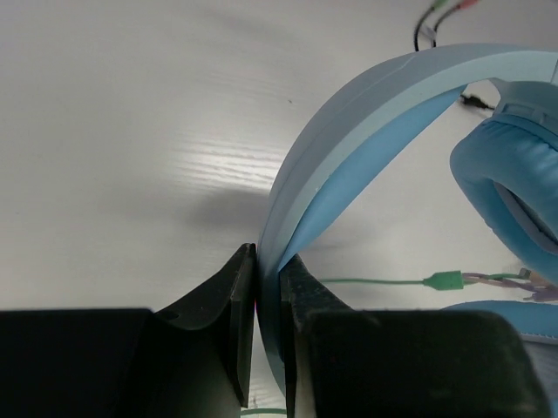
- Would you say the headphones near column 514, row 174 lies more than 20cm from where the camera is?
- no
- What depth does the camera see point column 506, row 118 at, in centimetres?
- 15.0cm
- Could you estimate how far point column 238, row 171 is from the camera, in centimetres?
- 28.9cm
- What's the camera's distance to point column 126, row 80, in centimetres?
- 25.9cm
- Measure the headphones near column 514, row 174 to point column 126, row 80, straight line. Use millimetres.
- 261mm
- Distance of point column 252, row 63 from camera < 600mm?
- yes
